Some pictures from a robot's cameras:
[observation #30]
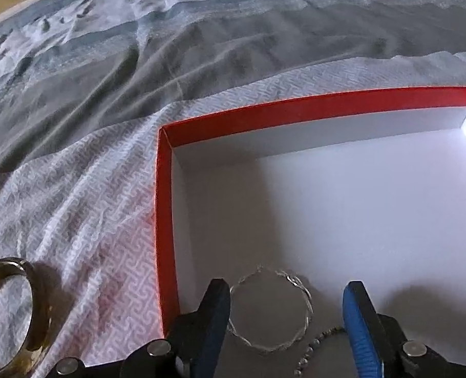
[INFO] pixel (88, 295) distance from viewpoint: 14.3 cm
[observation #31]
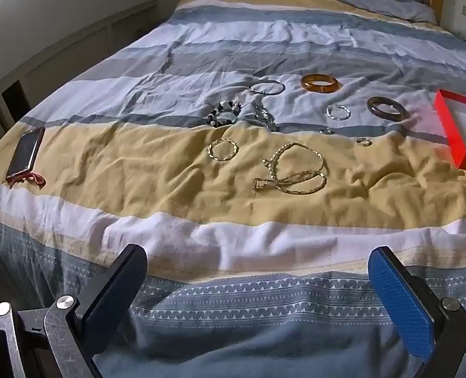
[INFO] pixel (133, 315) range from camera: 21.9 cm
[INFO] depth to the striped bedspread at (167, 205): 29.8 cm
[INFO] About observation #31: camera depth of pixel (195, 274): 24.9 cm
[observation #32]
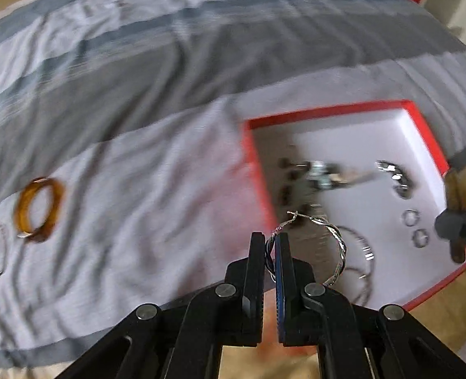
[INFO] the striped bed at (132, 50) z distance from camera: 32.5 cm
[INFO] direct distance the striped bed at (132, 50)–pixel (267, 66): 21.1 cm
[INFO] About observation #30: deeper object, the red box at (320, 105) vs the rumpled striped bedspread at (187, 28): the rumpled striped bedspread
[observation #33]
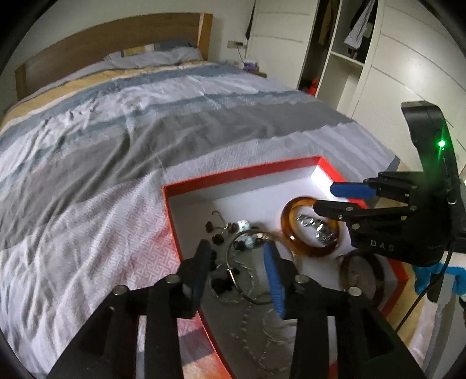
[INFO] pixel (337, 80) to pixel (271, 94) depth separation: 66.6 cm
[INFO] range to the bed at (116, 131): 27.3 cm
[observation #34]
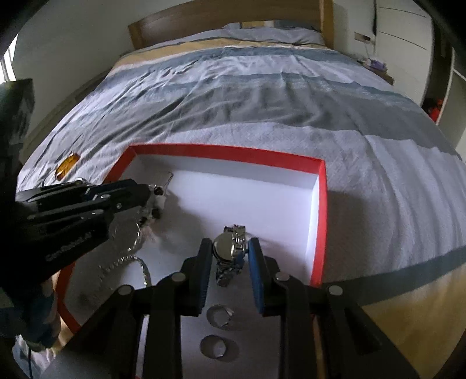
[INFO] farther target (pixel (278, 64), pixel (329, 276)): pixel (278, 64)
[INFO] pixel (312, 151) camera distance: 17.5 cm
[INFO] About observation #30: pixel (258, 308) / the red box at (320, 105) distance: 11.0 cm
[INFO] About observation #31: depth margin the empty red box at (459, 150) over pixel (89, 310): 20.4 cm
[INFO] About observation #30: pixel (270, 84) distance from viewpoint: 22.8 cm
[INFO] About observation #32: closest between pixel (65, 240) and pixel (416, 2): pixel (65, 240)
